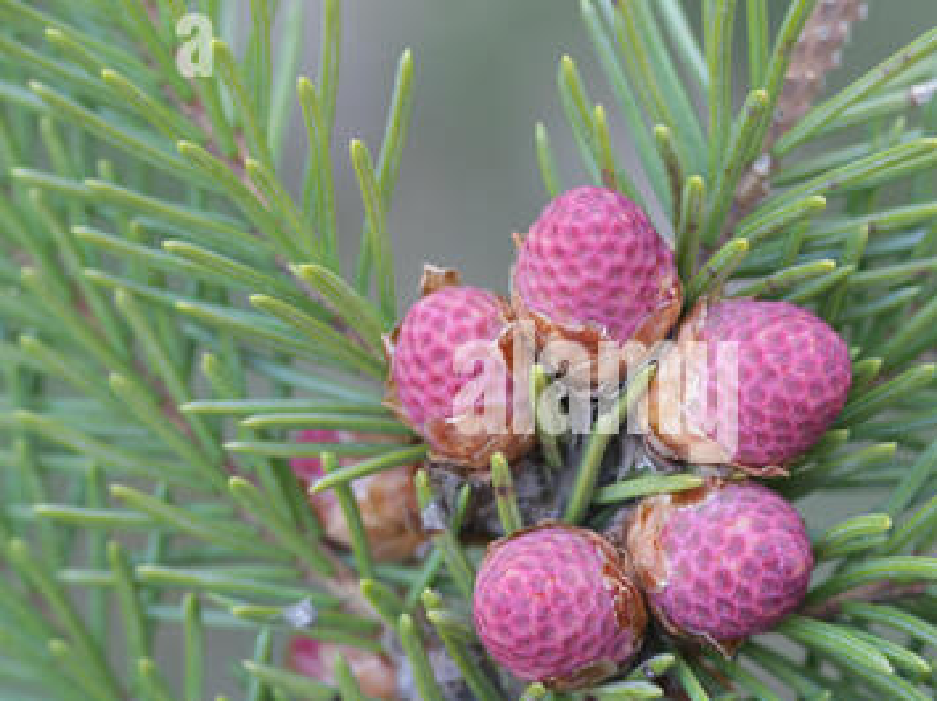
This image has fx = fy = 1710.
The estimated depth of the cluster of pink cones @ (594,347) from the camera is 4.1 inches.
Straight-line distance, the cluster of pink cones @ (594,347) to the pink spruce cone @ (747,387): 0.4 inches.
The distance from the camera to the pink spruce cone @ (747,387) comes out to 4.0 inches.
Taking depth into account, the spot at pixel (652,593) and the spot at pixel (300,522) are 1.1 inches apart.
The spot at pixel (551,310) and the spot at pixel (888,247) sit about 1.0 inches from each other.
